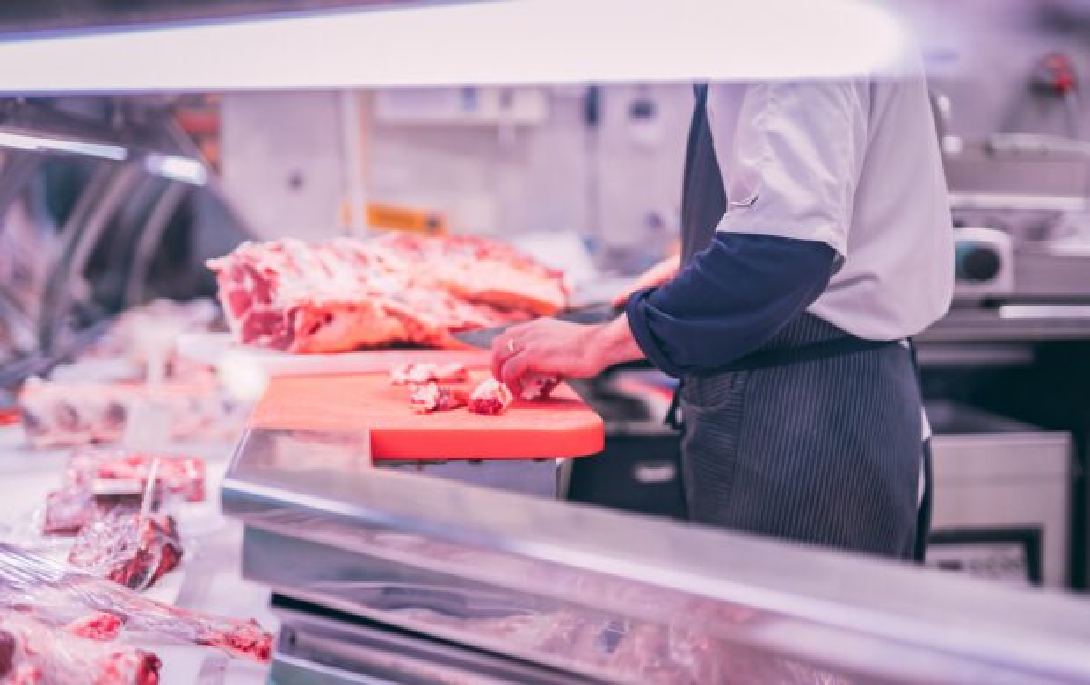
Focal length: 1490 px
Width of the navy blue sleeve at 728,301 please. I need it in m. Tell me briefly.
My estimate is 0.14 m.
So which is further, the man or the knife? Tell me briefly.
The knife is further away.
How long is it, the raw meat at 378,292 in m? Tell me briefly.
Roughly 0.54 m at its longest.
Let me know the depth of the striped apron. I need it in m. Tell me briefly.
The striped apron sits about 2.01 m away.
